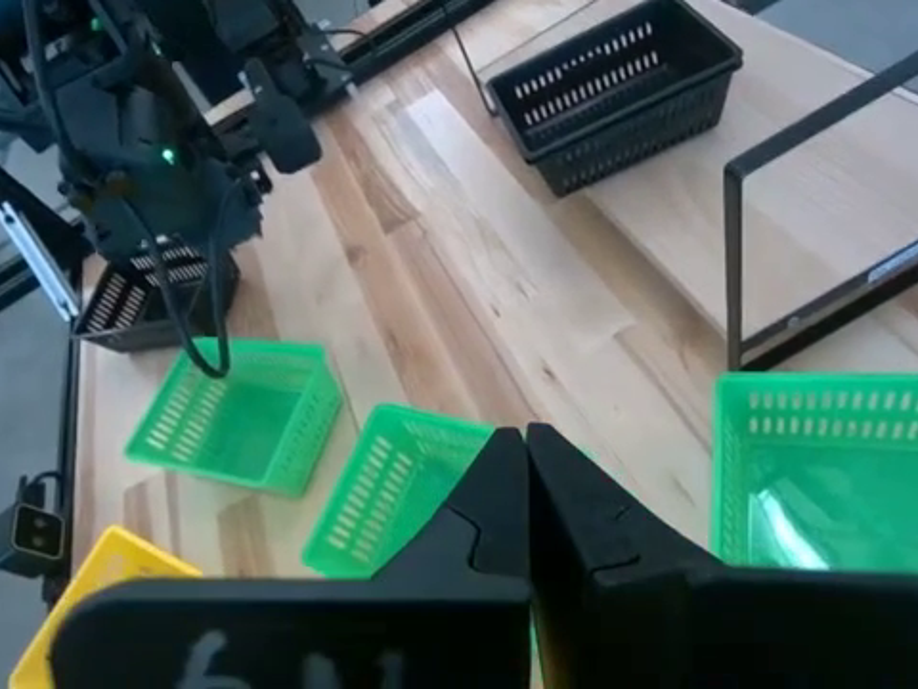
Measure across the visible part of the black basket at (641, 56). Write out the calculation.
Actual size: about 16.7 cm
Opposite edges: (519, 143), (727, 39)
Size in the image = sqrt((727 - 519)^2 + (143 - 39)^2) = 233 px
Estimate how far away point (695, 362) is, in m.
0.409
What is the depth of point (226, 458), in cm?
51.1
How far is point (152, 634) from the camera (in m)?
0.035
